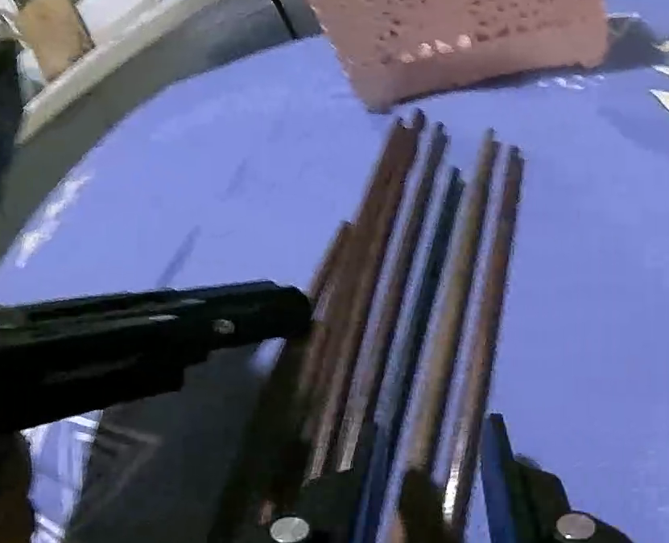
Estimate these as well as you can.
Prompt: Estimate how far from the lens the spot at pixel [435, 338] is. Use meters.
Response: 0.165 meters

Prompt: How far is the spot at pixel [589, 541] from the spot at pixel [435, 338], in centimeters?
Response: 10.3 centimeters

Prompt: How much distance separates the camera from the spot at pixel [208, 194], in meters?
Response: 0.319 meters

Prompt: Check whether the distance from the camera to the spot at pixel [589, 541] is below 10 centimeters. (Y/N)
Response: Y

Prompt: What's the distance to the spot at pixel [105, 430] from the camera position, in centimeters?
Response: 22.1 centimeters

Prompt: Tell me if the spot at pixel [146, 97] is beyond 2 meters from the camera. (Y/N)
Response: N

